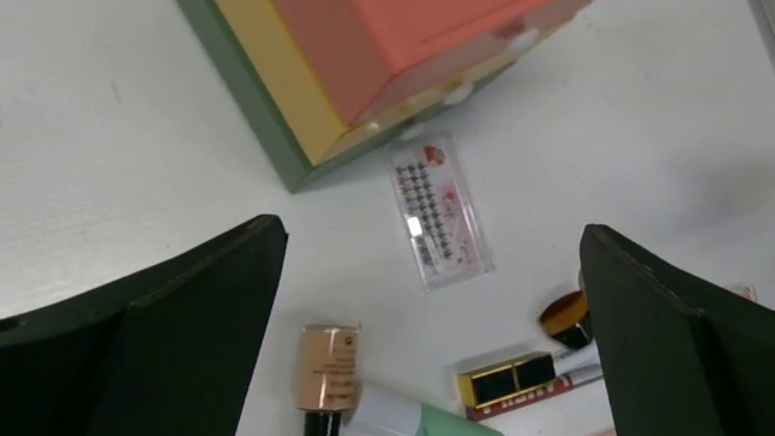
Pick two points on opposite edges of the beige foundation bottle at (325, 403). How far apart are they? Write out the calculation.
Physical span ≈ 3.6 cm
Endpoints: (296, 401), (354, 406)
Span in pixels = √((354 − 296)² + (406 − 401)²) = 58 px
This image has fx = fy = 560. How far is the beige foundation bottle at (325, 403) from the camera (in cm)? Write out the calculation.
Distance from the camera = focal length × physical span / span in pixels = 560 × 3.6 / 58 = 34.8 cm
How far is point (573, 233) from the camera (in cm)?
49.7
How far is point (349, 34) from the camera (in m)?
0.221
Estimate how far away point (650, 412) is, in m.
0.099
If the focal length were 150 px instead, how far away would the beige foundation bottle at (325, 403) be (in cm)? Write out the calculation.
Distance from the camera = focal length × physical span / span in pixels = 150 × 3.6 / 58 = 9.3 cm
